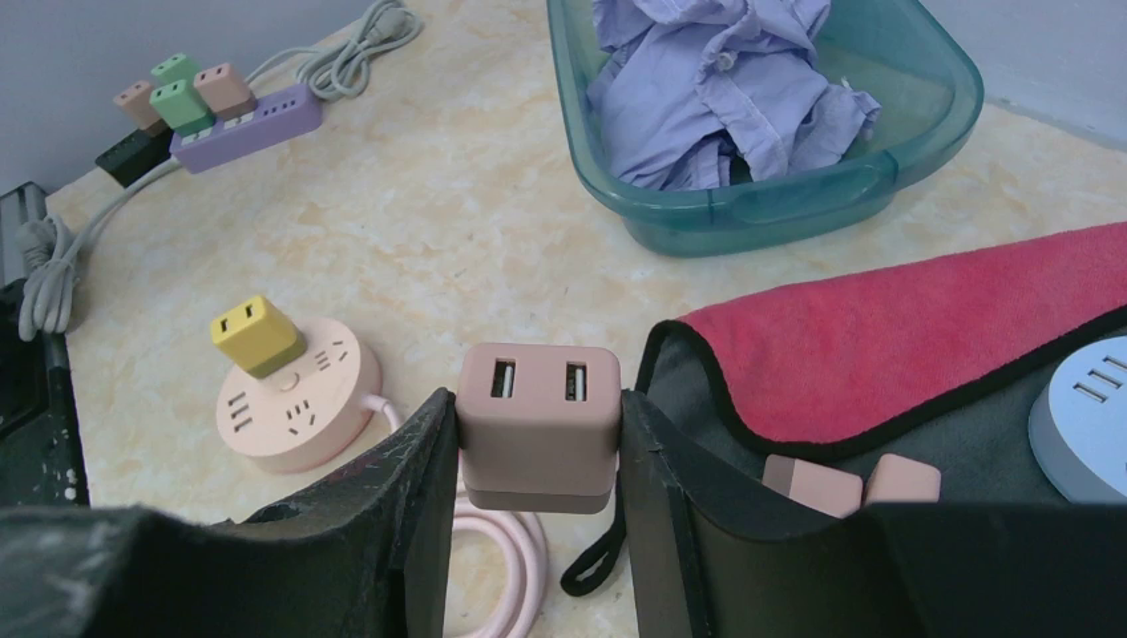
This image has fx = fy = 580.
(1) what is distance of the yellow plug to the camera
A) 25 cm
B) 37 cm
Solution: B) 37 cm
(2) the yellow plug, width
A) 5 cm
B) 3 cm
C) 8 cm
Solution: A) 5 cm
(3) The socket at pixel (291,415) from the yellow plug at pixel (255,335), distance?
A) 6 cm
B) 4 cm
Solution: A) 6 cm
